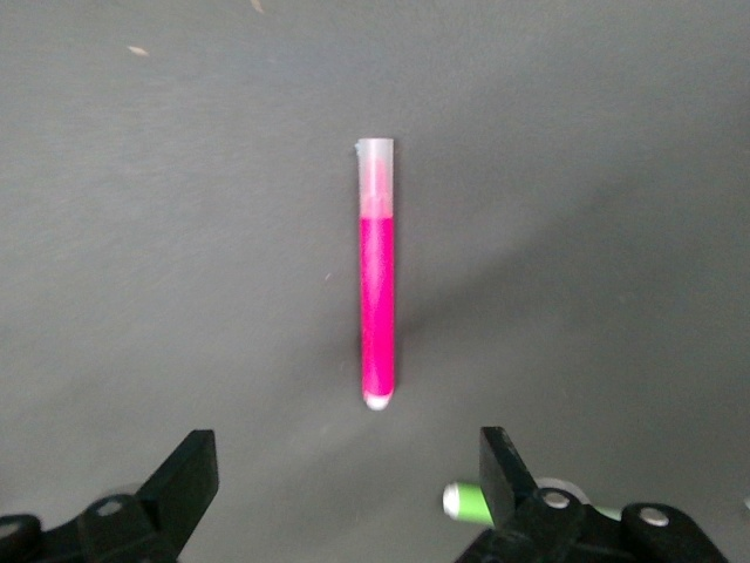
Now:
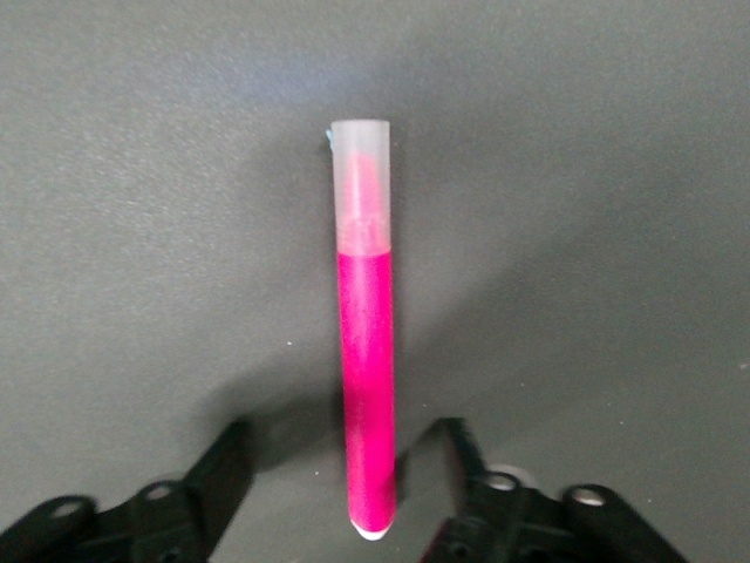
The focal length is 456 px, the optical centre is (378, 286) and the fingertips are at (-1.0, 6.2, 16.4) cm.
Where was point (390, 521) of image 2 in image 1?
[390, 392]
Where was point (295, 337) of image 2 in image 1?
[330, 272]
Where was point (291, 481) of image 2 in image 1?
[323, 372]
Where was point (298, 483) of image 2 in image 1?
[326, 372]
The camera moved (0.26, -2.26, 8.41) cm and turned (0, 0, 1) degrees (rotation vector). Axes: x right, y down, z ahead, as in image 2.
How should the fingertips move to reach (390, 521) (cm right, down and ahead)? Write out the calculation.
In image 1: (390, 392)
Lens distortion: small
Without the rotation = (390, 392) rotated by (0, 0, -1) degrees = (392, 392)
Disparity in y = 392 − 521 = -129 px
Pixels from centre = 392 − 286 = 106 px
Depth = (focal length × move down − pixels from centre × move ahead) ÷ disparity = (456 × (-2.26) − 106 × 8.41) ÷ (-129) = (-1030.56 − 891.46) ÷ (-129) = -1922.02 ÷ (-129) = 14.9 cm
Right of the camera = (x − centre x) × depth ÷ focal length = (390 − 378) × 14.9 ÷ 456 = 0.4 cm
Down from the camera = (y − centre y) × depth ÷ focal length = (521 − 286) × 14.9 ÷ 456 = 7.7 cm
Offset = (right, down, depth) − fingertips = (0.4, 7.7, 14.9) − (-1.0, 6.2, 16.4) = (1.4, 1.5, -1.5) cm
Between the fingers? maybe
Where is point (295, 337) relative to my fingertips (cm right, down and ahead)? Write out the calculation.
In image 1: (330, 272)
Lens distortion: small
Without the rotation = (330, 272) rotated by (0, 0, -1) degrees = (330, 273)
Disparity in y = 273 − 337 = -64 px
Pixels from centre = 273 − 286 = -13 px
Depth = (focal length × move down − pixels from centre × move ahead) ÷ disparity = (456 × (-2.26) − (-13) × 8.41) ÷ (-64) = (-1030.56 − (-109.33)) ÷ (-64) = -921.23 ÷ (-64) = 14.4 cm
Right of the camera = (x − centre x) × depth ÷ focal length = (295 − 378) × 14.4 ÷ 456 = -2.6 cm
Down from the camera = (y − centre y) × depth ÷ focal length = (337 − 286) × 14.4 ÷ 456 = 1.6 cm
Offset = (right, down, depth) − fingertips = (-2.6, 1.6, 14.4) − (-1.0, 6.2, 16.4) = (-1.6, -4.6, -2.0) cm
Between the fingers? no
